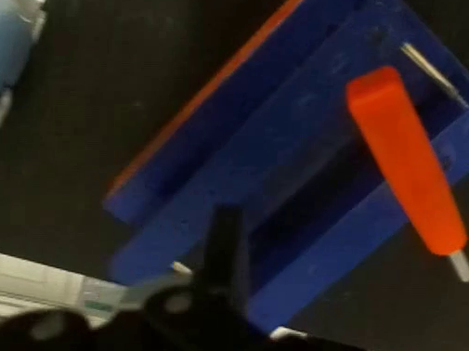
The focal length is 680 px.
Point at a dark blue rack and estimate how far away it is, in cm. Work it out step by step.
Position in the image: (276, 148)
Edges: (204, 88), (373, 251)
Size in the image = √((373 - 204)² + (251 - 88)²) = 235 px
Real size ≈ 11.9 cm
Depth = focal length × real size / size in the image = 680 × 11.9 / 235 = 34.4 cm
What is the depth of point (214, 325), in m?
0.103
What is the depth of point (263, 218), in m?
0.380
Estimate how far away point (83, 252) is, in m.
0.452
